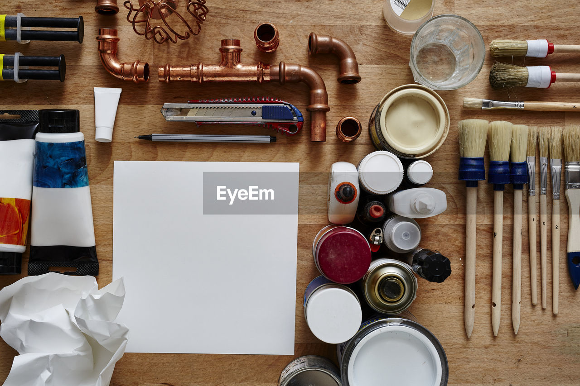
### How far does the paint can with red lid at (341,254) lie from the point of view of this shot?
17.8 inches.

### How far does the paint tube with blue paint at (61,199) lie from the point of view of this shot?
19.4 inches.

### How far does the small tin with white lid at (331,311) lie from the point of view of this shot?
17.7 inches.

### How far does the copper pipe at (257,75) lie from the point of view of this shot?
19.3 inches.

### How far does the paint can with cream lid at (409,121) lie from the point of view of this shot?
18.9 inches.

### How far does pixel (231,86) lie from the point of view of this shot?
20.1 inches.

